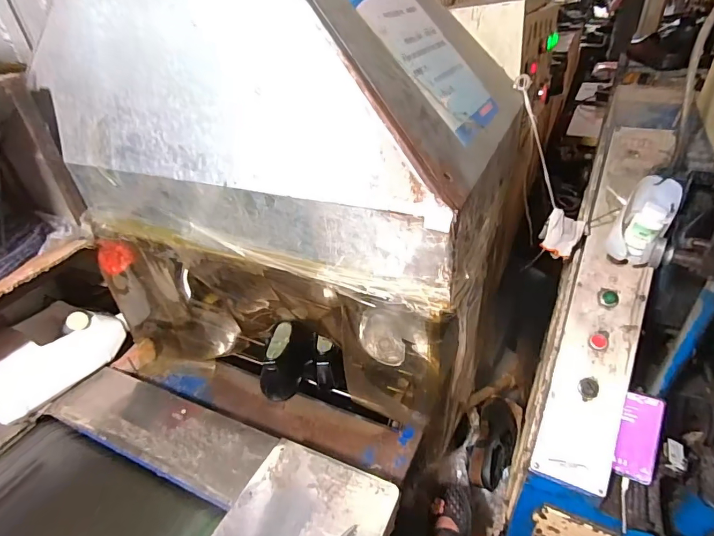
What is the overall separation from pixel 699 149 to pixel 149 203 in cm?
100.2

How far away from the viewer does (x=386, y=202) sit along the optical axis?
515 mm

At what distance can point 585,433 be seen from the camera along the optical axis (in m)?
0.785

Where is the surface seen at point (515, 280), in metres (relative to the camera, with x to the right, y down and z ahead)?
(0.613, 0.049, 1.640)

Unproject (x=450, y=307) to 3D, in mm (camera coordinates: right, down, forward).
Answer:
(127, 55, 578)

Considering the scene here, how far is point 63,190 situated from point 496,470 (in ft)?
3.700

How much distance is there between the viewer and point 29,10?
0.880m

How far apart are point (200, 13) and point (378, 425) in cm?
73.9

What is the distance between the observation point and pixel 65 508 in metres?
0.676

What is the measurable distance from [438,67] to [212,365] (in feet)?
2.547

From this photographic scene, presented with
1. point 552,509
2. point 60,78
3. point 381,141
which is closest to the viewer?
point 381,141

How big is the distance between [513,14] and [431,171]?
0.500 meters

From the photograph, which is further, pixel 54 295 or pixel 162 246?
pixel 54 295

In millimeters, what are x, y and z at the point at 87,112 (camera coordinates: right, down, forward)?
(-449, -259, 704)

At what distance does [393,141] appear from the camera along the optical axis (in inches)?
19.57

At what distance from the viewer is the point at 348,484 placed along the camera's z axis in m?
0.657

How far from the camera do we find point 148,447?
0.749 m

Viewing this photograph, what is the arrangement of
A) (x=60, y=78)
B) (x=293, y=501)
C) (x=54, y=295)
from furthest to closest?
(x=54, y=295) → (x=60, y=78) → (x=293, y=501)

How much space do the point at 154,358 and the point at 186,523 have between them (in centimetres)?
45.3

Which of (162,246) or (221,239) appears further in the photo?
(162,246)

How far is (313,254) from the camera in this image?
63.4 cm

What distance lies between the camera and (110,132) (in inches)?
27.25

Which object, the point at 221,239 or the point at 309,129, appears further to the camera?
the point at 221,239
